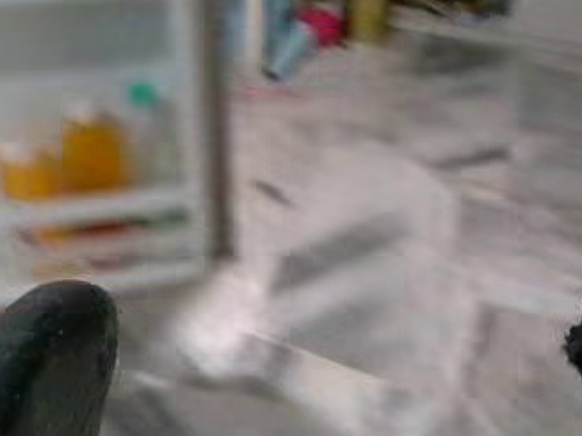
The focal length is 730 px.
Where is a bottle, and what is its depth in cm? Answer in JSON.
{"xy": [95, 146], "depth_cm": 80.5}
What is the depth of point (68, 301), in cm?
8.6
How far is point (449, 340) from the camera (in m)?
1.205
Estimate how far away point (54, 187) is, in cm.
80.6
